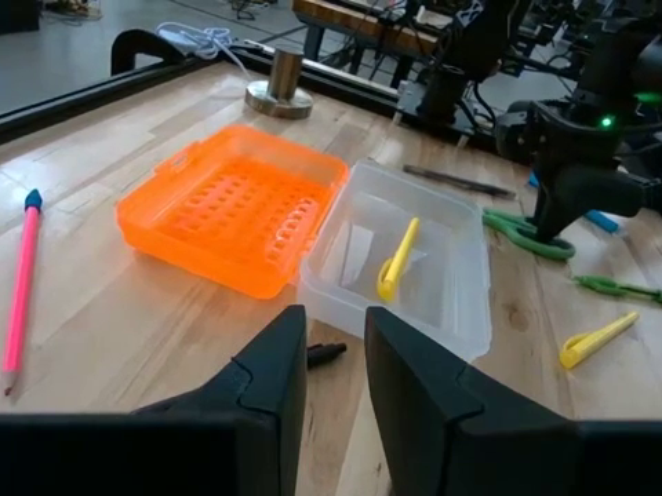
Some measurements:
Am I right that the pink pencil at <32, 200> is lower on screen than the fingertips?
No.

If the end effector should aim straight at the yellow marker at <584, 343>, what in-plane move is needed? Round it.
8 inches to the right and 5 inches down to line up with the yellow marker at <584, 343>.

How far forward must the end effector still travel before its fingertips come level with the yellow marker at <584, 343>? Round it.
8 inches ahead.

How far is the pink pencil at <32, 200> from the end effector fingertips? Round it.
The pink pencil is 12 inches away.

